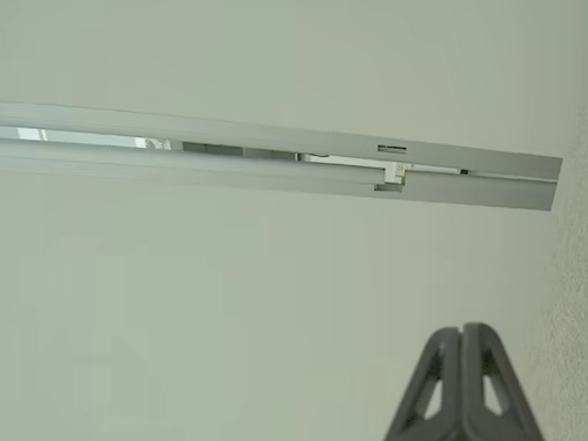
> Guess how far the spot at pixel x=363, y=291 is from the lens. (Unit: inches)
about 32.3 inches
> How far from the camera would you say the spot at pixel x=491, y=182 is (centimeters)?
about 72.4 centimeters
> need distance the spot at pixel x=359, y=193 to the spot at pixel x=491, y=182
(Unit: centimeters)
about 17.4 centimeters
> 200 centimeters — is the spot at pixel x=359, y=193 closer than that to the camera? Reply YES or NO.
YES
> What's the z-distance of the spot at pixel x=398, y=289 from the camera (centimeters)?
about 81.0 centimeters
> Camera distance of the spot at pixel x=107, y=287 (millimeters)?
about 877 millimeters
